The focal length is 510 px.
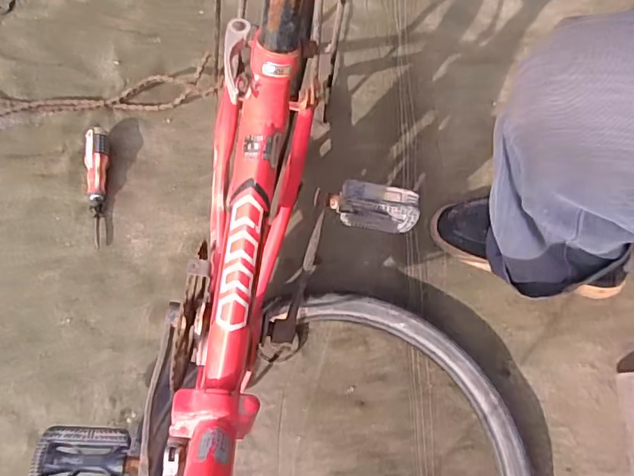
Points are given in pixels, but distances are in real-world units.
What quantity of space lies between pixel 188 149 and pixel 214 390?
0.481 m

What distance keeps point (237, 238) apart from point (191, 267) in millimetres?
102

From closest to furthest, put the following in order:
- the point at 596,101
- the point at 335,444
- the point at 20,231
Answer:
the point at 596,101 < the point at 335,444 < the point at 20,231

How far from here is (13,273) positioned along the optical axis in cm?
67.8

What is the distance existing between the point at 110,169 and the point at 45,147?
110 mm

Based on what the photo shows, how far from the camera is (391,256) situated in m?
0.748

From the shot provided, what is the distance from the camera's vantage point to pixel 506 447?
620mm

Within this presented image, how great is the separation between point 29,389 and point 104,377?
9.1cm

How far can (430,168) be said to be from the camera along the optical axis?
0.804m

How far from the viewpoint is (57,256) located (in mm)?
691

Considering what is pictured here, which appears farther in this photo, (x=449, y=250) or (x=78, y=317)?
(x=449, y=250)

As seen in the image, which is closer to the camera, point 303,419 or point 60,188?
point 303,419

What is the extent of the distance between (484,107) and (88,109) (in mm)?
629

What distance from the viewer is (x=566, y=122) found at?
1.147ft

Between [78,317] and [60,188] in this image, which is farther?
[60,188]

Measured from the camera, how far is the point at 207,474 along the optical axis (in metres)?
0.352

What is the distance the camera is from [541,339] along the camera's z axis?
714 mm

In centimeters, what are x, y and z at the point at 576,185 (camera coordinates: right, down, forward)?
(18.4, -3.7, 37.4)

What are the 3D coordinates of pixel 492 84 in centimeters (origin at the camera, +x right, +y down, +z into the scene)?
(29.3, -25.7, 87.8)

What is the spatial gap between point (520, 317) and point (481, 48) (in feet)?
1.585

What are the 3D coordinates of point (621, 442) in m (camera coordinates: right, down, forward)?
(0.386, 0.259, 0.664)

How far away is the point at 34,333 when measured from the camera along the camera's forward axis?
2.117 ft

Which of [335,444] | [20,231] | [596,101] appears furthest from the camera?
[20,231]
